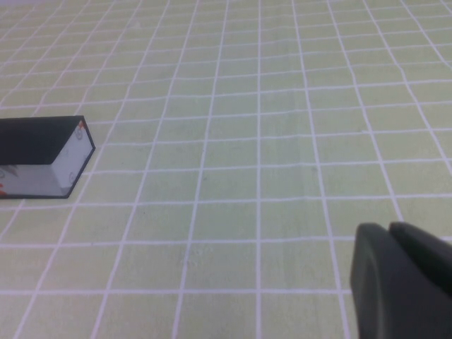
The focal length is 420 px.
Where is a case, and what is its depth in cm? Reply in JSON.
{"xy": [44, 156], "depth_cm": 32.6}
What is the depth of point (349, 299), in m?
0.251
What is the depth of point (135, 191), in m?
0.342
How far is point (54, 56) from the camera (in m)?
0.553
